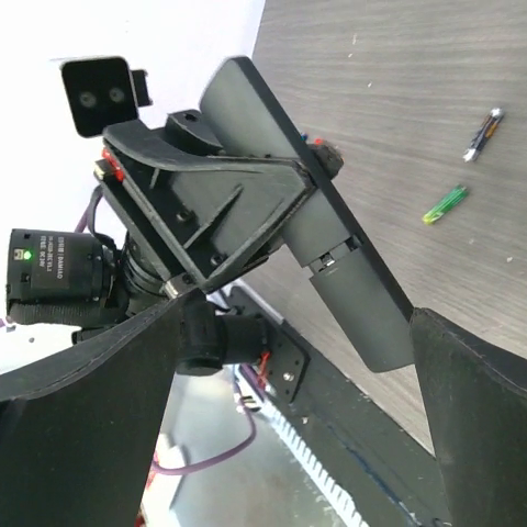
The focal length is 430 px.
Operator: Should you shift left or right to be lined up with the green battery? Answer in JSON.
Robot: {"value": "right"}
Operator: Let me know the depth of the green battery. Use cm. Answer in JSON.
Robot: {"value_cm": 34.6}
